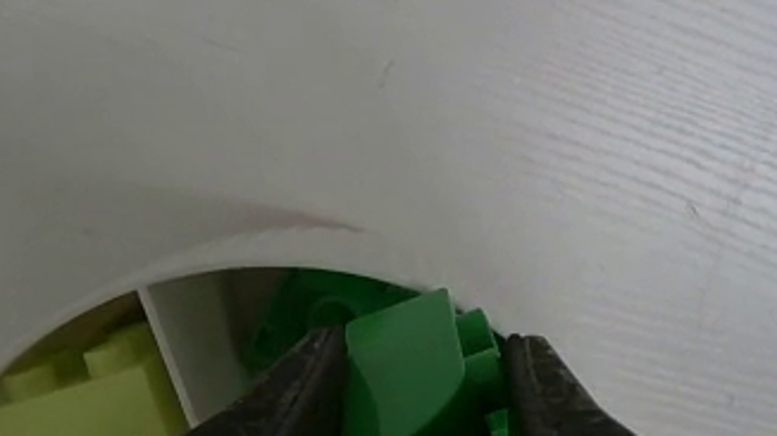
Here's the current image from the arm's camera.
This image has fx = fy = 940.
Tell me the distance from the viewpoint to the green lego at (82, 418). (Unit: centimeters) 17.1 cm
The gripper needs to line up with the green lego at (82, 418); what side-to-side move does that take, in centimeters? 6.4 cm to the left
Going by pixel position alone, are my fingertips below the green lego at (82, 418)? no
